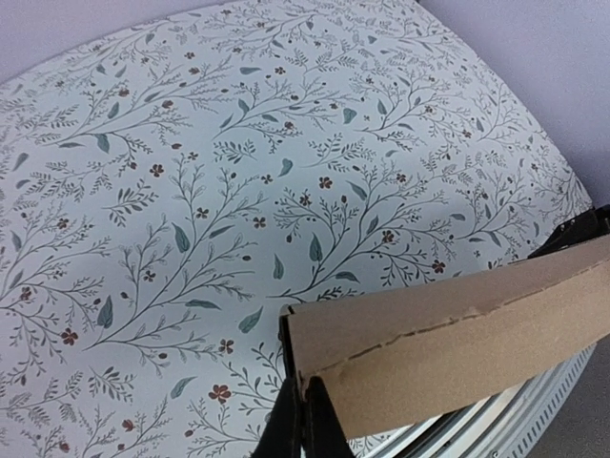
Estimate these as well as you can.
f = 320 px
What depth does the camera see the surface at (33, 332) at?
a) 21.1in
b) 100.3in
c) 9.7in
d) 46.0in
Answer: c
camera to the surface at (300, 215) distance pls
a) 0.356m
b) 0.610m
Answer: a
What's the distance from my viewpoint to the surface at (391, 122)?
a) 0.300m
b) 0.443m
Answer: b
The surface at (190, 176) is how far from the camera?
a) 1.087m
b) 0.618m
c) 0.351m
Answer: c
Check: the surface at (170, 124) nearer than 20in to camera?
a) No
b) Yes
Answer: b
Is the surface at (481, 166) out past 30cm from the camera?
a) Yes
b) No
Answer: a
